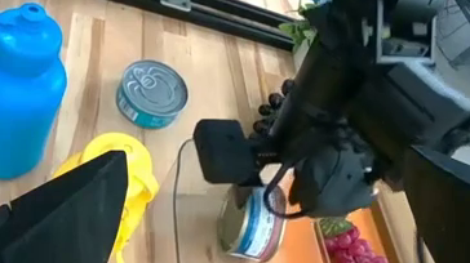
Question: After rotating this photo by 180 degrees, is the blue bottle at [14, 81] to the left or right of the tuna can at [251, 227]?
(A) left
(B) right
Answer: B

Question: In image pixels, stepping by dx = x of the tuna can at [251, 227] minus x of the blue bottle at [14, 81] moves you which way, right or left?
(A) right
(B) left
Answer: A

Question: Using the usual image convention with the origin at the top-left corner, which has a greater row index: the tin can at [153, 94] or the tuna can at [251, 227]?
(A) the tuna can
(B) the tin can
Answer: A

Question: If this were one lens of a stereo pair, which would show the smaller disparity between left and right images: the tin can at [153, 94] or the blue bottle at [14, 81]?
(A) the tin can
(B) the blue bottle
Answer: A

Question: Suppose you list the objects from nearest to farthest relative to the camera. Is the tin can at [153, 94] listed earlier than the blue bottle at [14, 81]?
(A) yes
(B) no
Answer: B

